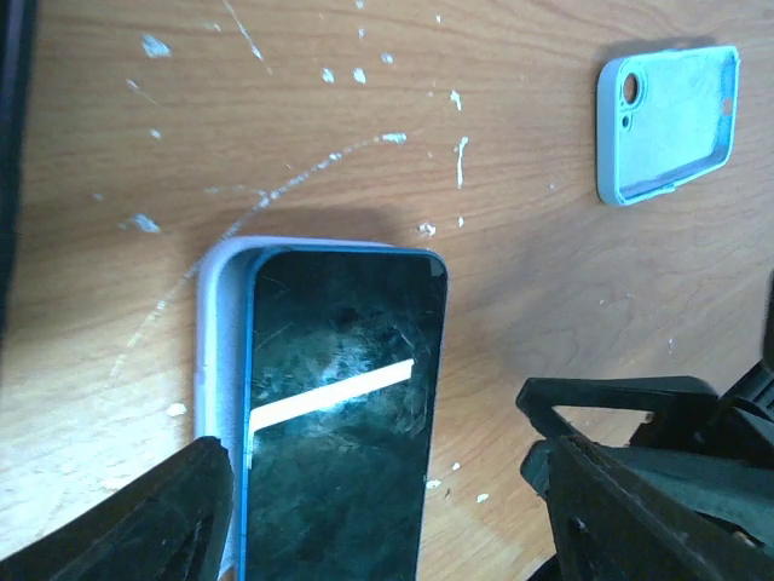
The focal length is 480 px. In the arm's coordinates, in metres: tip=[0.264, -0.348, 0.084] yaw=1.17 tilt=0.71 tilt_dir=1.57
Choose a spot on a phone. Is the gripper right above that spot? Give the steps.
Phone: at (345, 333)
Spot straight below the gripper: (271, 386)
Gap right in the image ~ 0.025 m
Gap up in the image ~ 0.012 m
Image right, in the arm's axes = (cos(yaw), sin(yaw)) = (cos(1.17), sin(1.17)) = (0.390, 0.921)
Image up, in the arm's axes = (-sin(yaw), cos(yaw)) = (-0.921, 0.390)
Move = gap right * image right + gap up * image up = 0.025 * (0.390, 0.921) + 0.012 * (-0.921, 0.390) = (-0.001, 0.028) m
New position = tip + move = (0.264, -0.348) + (-0.001, 0.028) = (0.263, -0.320) m
Distance to move = sqrt((-0.001)**2 + 0.028**2) = 0.028 m
Lined up (within 0.02 m)? 0.028 >= 0.02, so no
